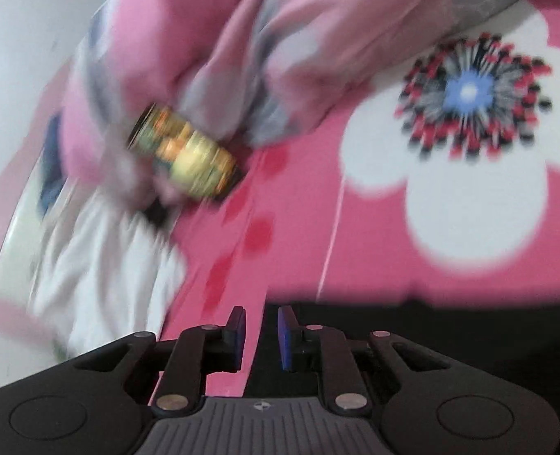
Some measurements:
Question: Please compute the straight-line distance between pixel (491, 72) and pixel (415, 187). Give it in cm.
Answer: 10

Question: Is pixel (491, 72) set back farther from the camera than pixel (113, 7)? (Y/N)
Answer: N.

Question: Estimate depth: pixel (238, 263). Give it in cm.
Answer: 27

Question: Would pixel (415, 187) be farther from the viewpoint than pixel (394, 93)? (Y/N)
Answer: N.

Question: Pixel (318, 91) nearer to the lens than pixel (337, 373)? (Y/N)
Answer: N.

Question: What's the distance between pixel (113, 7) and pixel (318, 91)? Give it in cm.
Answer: 21

